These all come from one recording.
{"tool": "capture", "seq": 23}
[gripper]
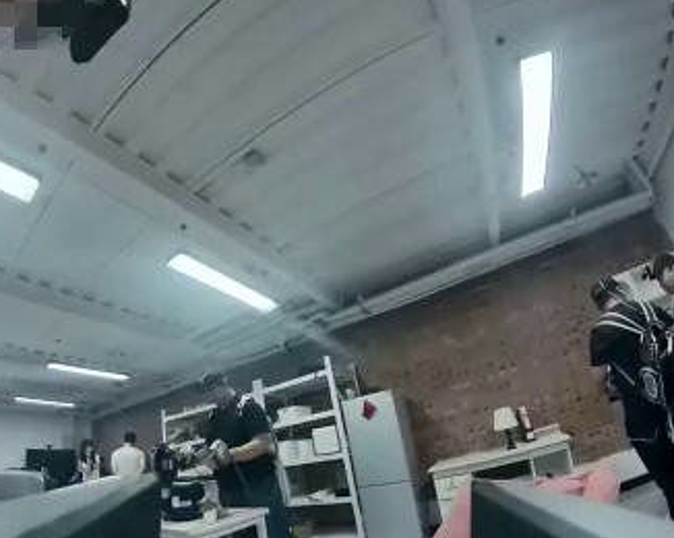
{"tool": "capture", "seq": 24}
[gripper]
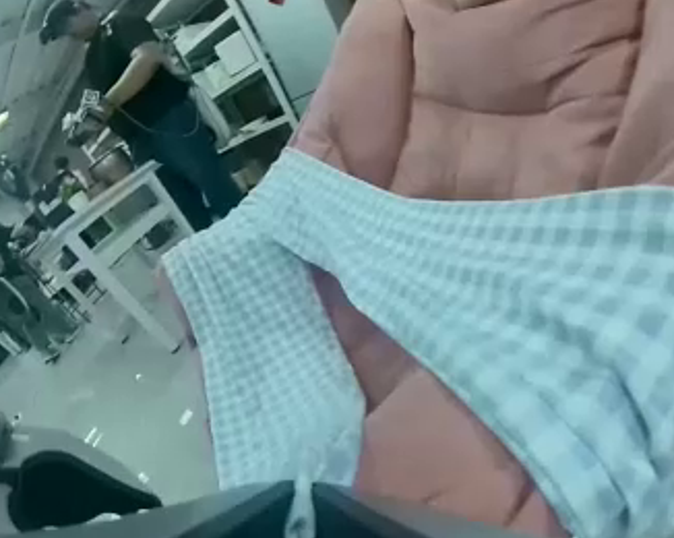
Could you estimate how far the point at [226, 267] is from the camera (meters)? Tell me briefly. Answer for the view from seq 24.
The point at [226, 267] is at a depth of 0.50 m.
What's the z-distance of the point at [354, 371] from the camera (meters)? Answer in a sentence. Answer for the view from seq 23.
Relative to the camera, the point at [354, 371] sits at a depth of 3.49 m.
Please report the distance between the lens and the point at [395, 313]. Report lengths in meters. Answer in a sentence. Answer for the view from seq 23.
The camera's distance to the point at [395, 313] comes out to 3.64 m.
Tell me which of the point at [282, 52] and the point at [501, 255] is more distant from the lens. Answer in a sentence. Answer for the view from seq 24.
Comparing the point at [501, 255] and the point at [282, 52], the more distant object is the point at [282, 52].
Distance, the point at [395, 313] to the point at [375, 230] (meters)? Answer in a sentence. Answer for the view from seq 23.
The actual distance between the point at [395, 313] and the point at [375, 230] is close to 1.15 m.
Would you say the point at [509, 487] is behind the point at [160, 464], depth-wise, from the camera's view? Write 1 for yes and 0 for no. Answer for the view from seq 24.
0
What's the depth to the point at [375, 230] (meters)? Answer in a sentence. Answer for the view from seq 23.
Measured from the camera, the point at [375, 230] is 2.97 m away.
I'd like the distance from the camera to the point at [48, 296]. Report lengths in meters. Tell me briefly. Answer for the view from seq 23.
The point at [48, 296] is at a depth of 2.39 m.
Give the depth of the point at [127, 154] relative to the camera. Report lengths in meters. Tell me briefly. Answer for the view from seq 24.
The point at [127, 154] is at a depth of 1.39 m.
